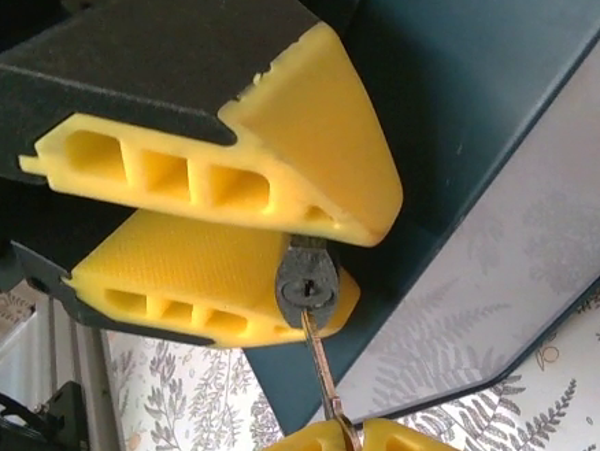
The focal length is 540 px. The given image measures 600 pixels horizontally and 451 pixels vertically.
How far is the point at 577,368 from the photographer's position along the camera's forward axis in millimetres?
217

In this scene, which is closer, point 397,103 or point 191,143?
point 191,143

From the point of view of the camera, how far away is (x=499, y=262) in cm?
13.4

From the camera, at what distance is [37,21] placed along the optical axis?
106 millimetres

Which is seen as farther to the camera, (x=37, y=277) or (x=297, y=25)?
(x=37, y=277)

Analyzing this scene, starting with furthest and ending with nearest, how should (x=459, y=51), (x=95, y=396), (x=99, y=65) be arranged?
(x=95, y=396) > (x=459, y=51) > (x=99, y=65)

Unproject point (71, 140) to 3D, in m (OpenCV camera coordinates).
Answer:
(-0.037, -0.014, 0.090)

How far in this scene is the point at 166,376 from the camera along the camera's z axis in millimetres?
405

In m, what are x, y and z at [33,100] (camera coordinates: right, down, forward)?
(-0.040, -0.019, 0.084)

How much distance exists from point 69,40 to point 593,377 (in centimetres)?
22.1

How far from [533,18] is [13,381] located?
0.611 metres

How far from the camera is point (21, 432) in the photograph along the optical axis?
389mm

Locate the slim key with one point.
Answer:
(322, 361)

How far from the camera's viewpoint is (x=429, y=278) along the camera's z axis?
124mm

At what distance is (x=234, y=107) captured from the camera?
0.278ft

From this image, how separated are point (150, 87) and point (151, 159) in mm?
13

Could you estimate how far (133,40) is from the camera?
0.090 m

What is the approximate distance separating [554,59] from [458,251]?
0.046 m
